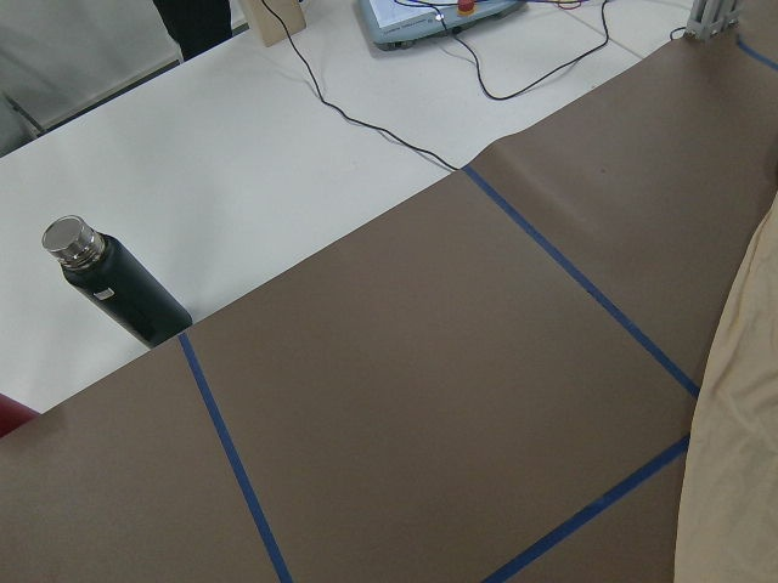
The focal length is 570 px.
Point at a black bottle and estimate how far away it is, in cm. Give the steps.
Location: (99, 266)
Endpoints: (93, 302), (135, 260)
Span in pixels = √((135 - 93)² + (302 - 260)²) = 59 px
Real span ≈ 6.5 cm
Distance from the camera = focal length · real span / span in pixels = 570 · 6.5 / 59 = 62.8 cm
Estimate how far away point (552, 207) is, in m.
0.655
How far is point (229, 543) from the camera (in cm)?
52.2
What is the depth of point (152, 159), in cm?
99.6
